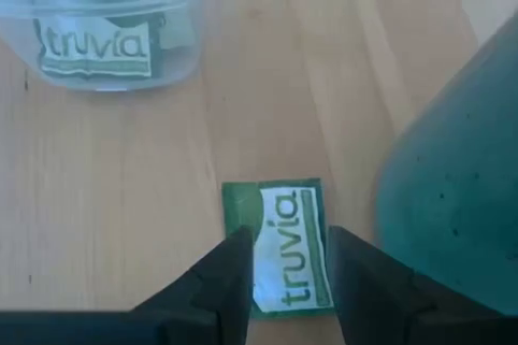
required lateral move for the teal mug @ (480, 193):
right
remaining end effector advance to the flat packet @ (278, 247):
1.8 cm
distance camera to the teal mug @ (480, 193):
7.7 cm
